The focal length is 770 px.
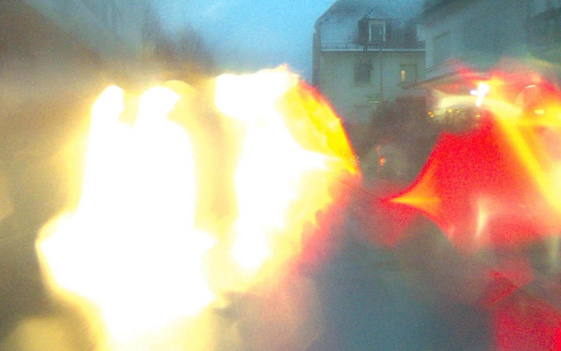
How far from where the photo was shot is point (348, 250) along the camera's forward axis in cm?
996

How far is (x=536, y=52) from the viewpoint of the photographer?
23803 mm

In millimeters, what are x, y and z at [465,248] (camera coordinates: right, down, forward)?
(2485, 942, 10190)

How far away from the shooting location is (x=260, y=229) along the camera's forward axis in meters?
12.3

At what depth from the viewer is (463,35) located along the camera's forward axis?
3332cm

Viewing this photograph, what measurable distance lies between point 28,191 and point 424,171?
10.0 m

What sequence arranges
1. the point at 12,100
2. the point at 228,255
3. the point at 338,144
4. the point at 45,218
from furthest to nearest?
the point at 338,144 → the point at 12,100 → the point at 45,218 → the point at 228,255

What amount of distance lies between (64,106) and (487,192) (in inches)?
733

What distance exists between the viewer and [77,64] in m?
27.7

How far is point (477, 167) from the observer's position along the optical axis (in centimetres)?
1043

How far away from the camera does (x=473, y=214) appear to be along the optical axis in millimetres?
9656

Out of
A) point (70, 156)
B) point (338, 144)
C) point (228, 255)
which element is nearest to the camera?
point (228, 255)

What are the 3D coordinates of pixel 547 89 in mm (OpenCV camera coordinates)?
(8899, -2705, 24859)

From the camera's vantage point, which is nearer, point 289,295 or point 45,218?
point 289,295

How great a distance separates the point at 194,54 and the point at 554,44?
25855mm

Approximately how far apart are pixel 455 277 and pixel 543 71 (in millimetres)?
19189

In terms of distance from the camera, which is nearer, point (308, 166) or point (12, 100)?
point (12, 100)

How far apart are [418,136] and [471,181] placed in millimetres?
8588

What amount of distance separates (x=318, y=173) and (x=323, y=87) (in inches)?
751

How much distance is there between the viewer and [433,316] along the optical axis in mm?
6374

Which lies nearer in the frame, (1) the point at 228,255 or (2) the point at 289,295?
(2) the point at 289,295

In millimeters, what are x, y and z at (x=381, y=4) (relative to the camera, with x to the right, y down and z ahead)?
(7065, -11471, 52985)

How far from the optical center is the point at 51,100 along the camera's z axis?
23.6 meters
